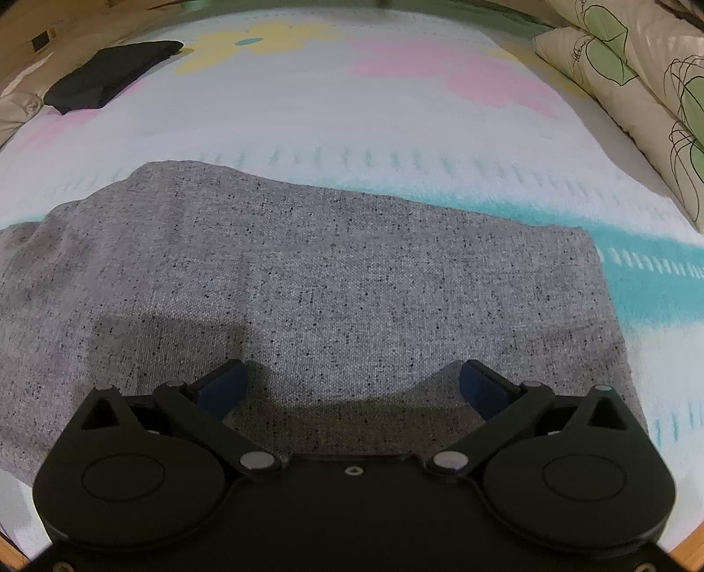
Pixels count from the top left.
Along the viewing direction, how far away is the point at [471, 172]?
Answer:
10.1 inches
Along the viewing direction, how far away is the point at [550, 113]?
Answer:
13.7 inches
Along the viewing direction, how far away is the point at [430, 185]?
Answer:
9.6 inches
